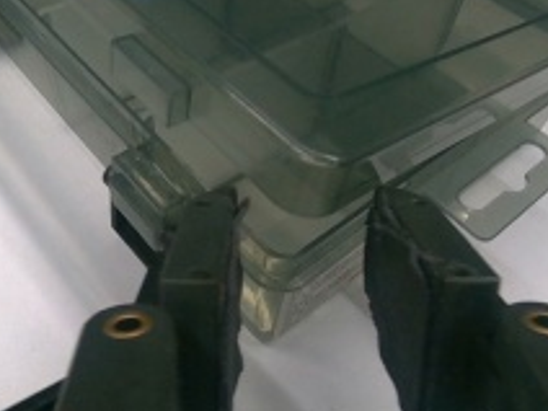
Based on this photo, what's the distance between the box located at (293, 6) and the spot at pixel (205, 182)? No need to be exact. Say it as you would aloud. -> eighty-two millimetres
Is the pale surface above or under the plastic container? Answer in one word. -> Under
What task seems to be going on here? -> You seem to be gripping or lining up to grip the corner of a plastic container.
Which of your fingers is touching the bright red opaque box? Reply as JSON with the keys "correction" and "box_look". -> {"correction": "The box is not bright red or opaque.", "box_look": "see-through, greyish-green plastic"}
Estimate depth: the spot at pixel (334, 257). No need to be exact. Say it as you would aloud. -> one hundred thirteen millimetres
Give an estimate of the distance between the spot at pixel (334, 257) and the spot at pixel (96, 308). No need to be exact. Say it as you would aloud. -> sixty-four millimetres
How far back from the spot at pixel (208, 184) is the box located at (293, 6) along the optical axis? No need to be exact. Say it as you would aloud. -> fifty-nine millimetres
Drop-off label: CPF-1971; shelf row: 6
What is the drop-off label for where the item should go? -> The drop-off label is CPF-1971.
